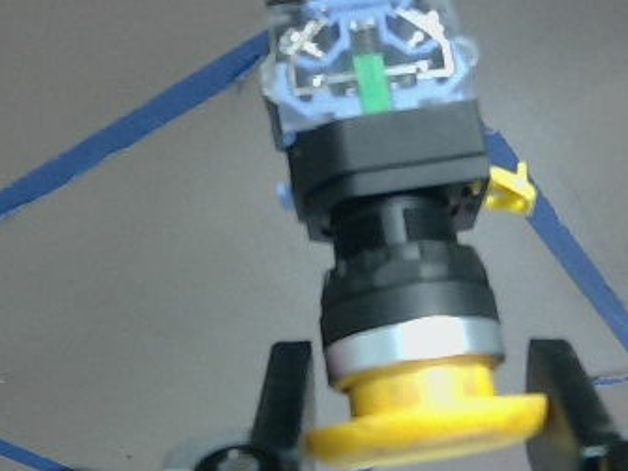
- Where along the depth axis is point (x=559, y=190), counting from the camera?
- Depth: 29.1 cm.
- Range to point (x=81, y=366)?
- About 33.4 cm from the camera.
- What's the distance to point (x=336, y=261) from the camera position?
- The camera is 14.5 cm from point (x=336, y=261).
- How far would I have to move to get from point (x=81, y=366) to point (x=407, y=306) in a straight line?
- Estimated: 22.8 cm.
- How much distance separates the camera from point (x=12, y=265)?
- Close to 28.7 cm.
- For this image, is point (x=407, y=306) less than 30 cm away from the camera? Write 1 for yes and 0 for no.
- 1
